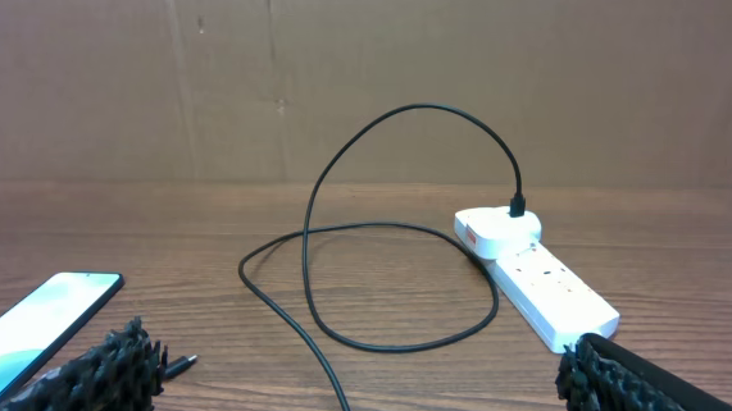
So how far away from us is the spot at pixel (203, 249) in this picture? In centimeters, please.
48.1 cm, roughly.

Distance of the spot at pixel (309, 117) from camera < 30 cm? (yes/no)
no

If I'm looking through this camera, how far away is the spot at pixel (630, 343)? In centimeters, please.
32.7 cm, roughly.

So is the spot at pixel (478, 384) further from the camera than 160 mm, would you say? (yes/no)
yes

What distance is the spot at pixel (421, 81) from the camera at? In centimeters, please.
56.2 cm.

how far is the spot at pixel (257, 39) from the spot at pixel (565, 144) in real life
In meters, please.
Straight line: 0.451 m.

